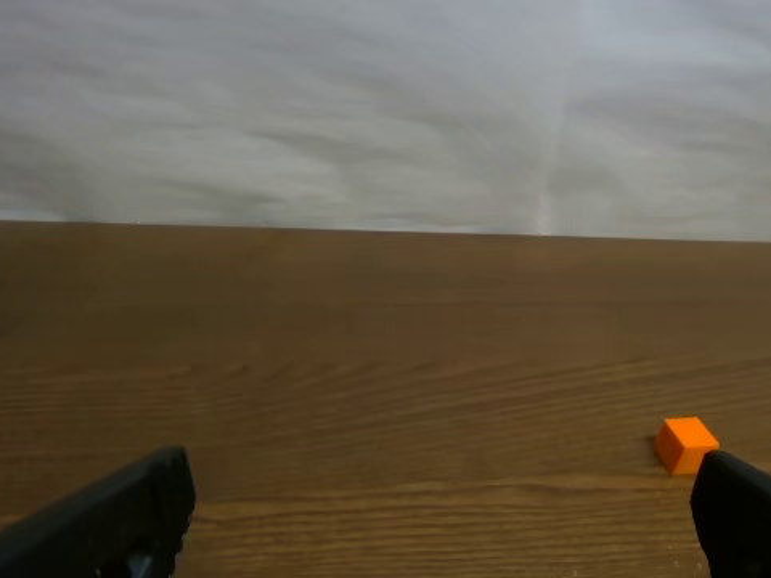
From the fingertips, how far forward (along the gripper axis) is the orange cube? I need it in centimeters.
approximately 19.6 cm
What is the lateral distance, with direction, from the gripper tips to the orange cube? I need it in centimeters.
14.8 cm to the right
